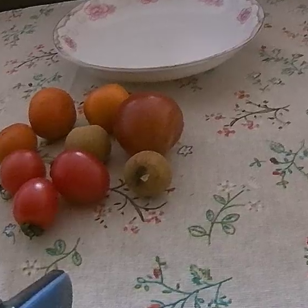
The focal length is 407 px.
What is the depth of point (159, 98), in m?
0.24
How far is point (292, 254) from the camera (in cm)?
20.5
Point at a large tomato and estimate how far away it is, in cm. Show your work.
Location: (149, 123)
Opposite edges: (115, 123), (183, 124)
Size in pixels = sqrt((183 - 115)^2 + (124 - 123)^2) = 68 px
Physical size: about 4.1 cm
Distance from the camera = focal length * physical size / size in pixels = 407 * 4.1 / 68 = 24.5 cm
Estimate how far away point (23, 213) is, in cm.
20.6
